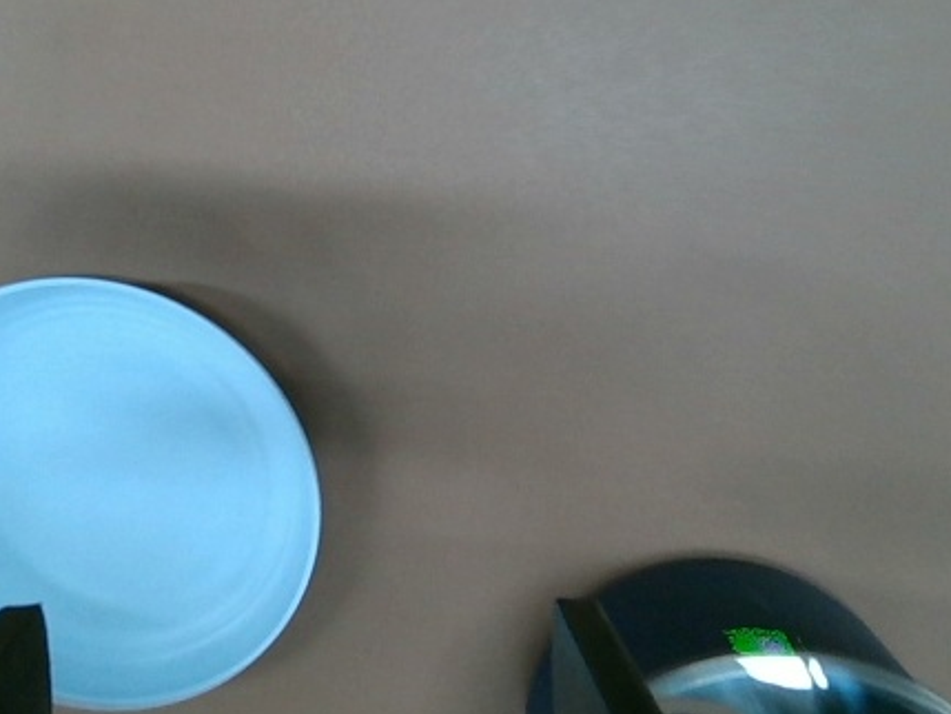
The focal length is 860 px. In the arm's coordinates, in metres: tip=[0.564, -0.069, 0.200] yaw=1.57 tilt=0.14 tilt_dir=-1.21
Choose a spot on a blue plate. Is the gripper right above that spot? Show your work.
Blue plate: pixel (83, 451)
Going straight down, the gripper lands at: (389, 369)
Offset right in the image ≈ -0.135 m
Offset up in the image ≈ -0.038 m
Image right, in the arm's axes = (cos(yaw), sin(yaw)) = (cos(1.57), sin(1.57)) = (0.001, 1.000)
Image up, in the arm's axes = (-sin(yaw), cos(yaw)) = (-1.000, 0.001)
Move = offset right × image right + offset up × image up = -0.135 × (0.001, 1.000) + (-0.038) × (-1.000, 0.001) = (0.038, -0.135) m
New position = tip + move = (0.564, -0.069) + (0.038, -0.135) = (0.602, -0.204) m
Length of the move = √(0.038² + (-0.135)²) = 0.140 m
Lined up (within 0.02 m)? 0.140 ≥ 0.02, so no
